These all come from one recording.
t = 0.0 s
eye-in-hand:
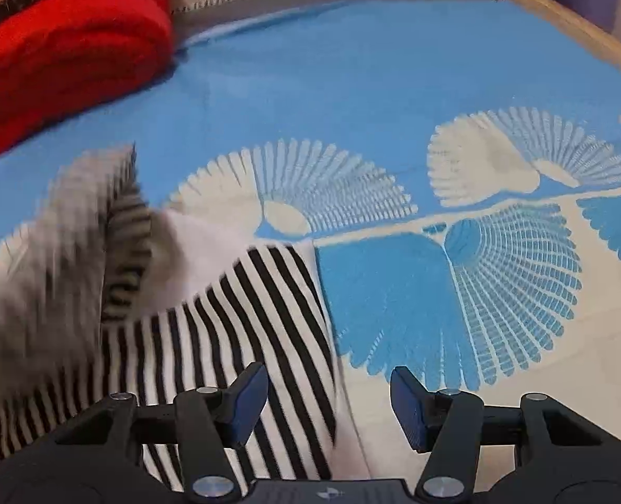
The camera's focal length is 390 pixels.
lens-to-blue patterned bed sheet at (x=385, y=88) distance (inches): 19
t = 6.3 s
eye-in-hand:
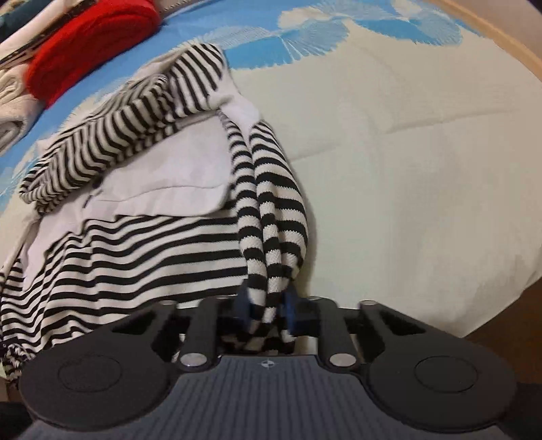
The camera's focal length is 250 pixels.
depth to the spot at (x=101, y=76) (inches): 22
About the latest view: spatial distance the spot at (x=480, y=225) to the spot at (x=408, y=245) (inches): 3
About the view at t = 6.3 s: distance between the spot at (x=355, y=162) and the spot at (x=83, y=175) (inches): 13
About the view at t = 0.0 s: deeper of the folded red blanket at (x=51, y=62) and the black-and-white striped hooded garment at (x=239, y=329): folded red blanket
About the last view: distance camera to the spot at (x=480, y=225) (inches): 6
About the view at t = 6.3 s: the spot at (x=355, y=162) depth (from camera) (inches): 9
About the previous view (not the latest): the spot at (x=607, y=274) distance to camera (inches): 11
